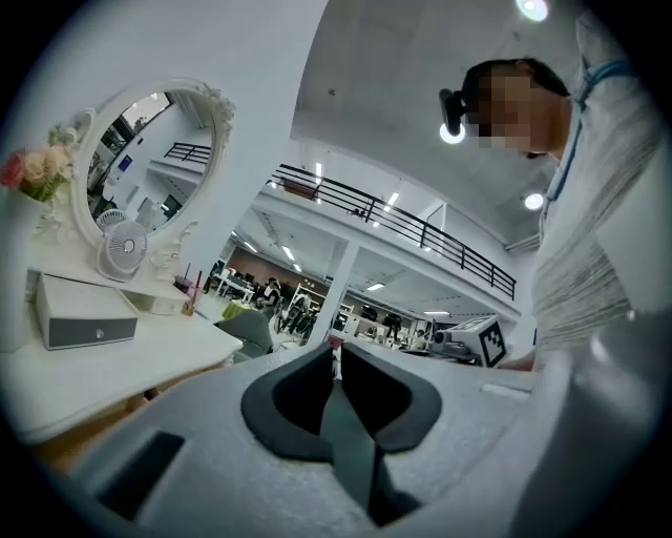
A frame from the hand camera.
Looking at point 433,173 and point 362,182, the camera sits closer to point 433,173.
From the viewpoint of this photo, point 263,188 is three hundred one centimetres away.
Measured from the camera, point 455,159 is three hundred seven centimetres away.
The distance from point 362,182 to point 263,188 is two hundred eighty-one centimetres.
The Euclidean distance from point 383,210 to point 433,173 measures one hundred ninety-four centimetres.
